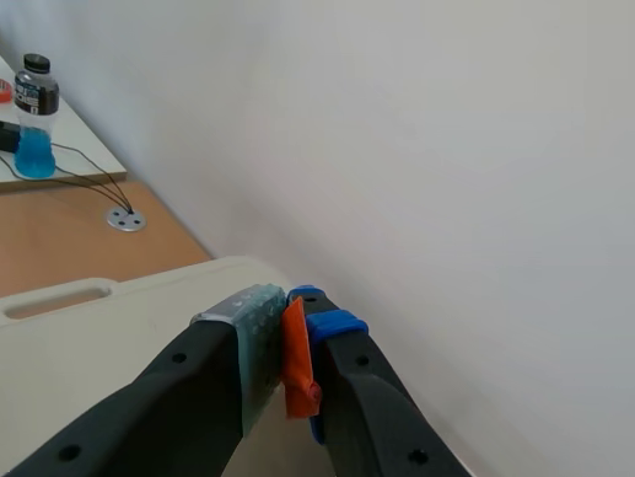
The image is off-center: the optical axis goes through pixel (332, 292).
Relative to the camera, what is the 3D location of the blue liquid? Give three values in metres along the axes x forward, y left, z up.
[0.898, 0.564, 0.249]
